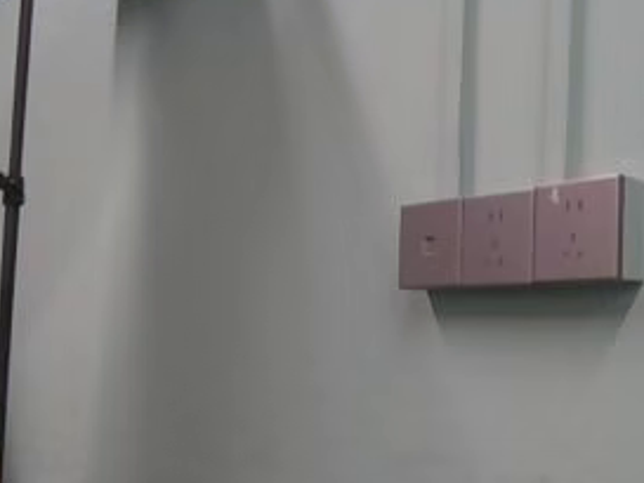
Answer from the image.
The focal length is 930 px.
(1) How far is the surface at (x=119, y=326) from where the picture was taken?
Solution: Roughly 59.7 in
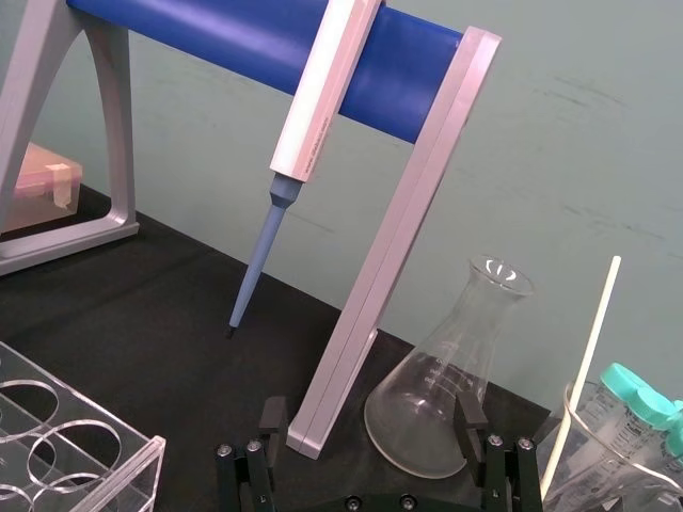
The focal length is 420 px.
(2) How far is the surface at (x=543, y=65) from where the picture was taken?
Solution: Roughly 21.8 in
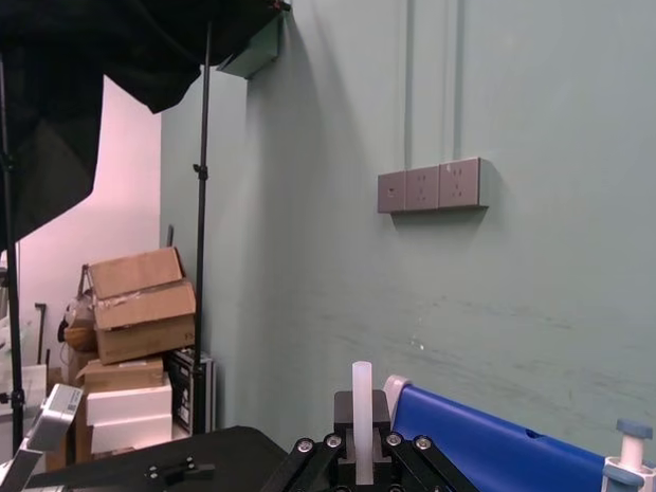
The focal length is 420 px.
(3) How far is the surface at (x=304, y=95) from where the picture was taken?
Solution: Roughly 49.5 in
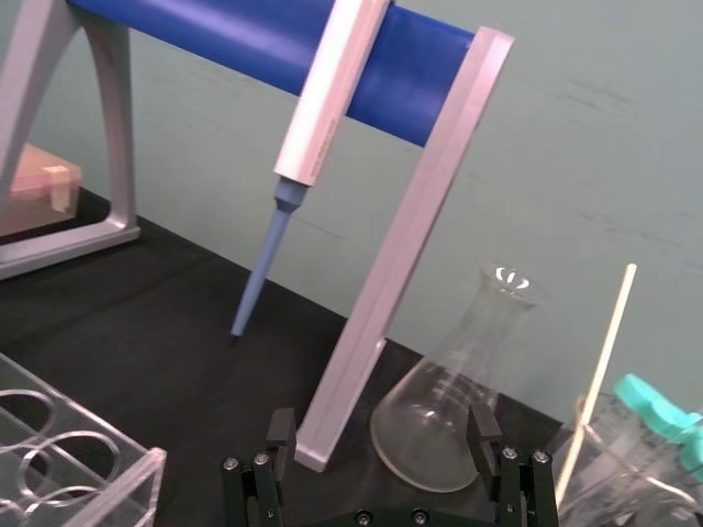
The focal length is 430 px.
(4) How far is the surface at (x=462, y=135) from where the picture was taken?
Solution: Roughly 9.0 in
